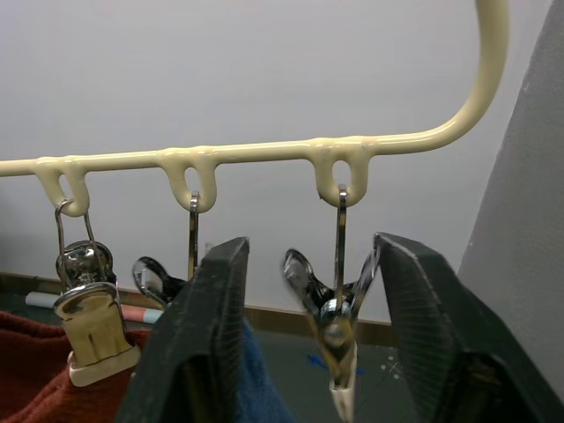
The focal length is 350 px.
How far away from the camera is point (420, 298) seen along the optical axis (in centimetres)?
7.2

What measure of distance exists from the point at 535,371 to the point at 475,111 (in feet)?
0.269

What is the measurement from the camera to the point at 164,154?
13.0 cm

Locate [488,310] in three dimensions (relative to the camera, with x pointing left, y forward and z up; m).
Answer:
(-0.040, 0.066, -0.020)

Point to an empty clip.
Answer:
(333,303)

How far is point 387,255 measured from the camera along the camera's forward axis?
0.093 meters

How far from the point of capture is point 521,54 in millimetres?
687

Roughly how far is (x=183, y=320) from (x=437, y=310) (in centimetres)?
4.9

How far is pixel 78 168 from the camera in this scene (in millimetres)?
146

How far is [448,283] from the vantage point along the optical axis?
7.1cm

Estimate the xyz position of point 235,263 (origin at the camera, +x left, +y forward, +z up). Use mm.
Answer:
(11, 82, -13)

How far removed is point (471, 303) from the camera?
0.219 feet

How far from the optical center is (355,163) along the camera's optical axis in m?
0.126

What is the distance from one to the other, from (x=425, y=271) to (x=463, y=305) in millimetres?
11
